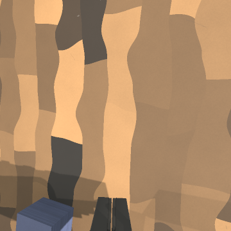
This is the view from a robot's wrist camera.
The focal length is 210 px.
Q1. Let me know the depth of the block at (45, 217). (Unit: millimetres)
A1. The camera sees the block at (45, 217) at a depth of 145 mm.

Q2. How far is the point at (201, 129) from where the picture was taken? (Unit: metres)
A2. The distance between the lens and the point at (201, 129) is 0.132 m.

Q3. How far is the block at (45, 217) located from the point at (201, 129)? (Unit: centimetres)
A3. The block at (45, 217) and the point at (201, 129) are 11.8 cm apart.

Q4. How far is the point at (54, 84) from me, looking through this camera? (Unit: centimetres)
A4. The point at (54, 84) is at a depth of 16.4 cm.

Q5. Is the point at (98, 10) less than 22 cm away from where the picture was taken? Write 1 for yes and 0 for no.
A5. 1

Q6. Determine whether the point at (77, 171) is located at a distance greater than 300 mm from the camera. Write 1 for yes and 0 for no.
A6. 0

